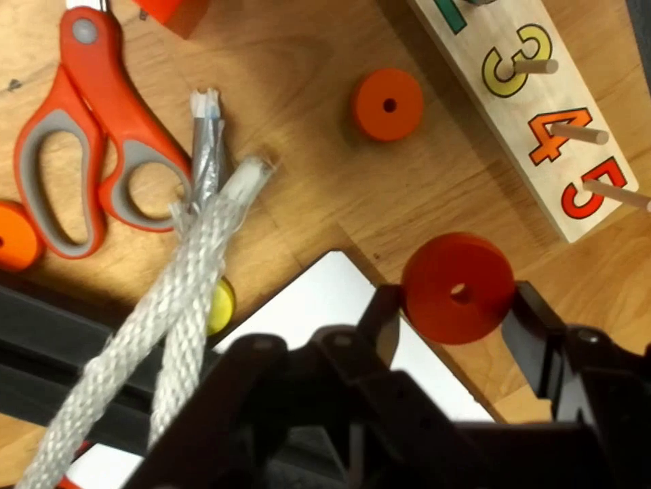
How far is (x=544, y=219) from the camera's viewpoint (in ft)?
0.975

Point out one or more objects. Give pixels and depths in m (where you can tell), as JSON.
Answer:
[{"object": "white rope", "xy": [122, 346]}, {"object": "pale numbered board", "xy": [510, 116], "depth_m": 0.263}, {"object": "orange ring", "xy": [445, 318]}, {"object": "loose orange disc", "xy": [388, 105], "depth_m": 0.261}]

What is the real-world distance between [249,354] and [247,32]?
18.4 centimetres

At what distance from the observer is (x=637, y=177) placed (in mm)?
297

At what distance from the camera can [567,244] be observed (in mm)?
304

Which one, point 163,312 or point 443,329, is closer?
point 443,329

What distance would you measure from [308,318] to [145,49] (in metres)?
0.155

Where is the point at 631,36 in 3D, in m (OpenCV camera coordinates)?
(0.173, -0.118, 0.270)

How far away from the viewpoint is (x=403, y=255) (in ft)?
0.959

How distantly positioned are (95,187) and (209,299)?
0.079 metres

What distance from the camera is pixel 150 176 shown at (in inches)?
10.25

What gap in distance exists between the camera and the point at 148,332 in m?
0.232

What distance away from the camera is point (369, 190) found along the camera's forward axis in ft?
0.912

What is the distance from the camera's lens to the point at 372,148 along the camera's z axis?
27.1cm

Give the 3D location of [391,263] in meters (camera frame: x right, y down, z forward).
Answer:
(0.039, 0.011, 0.293)

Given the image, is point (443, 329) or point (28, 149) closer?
point (443, 329)

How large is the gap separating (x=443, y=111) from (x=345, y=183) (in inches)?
2.63

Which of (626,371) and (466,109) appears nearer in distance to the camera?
(626,371)
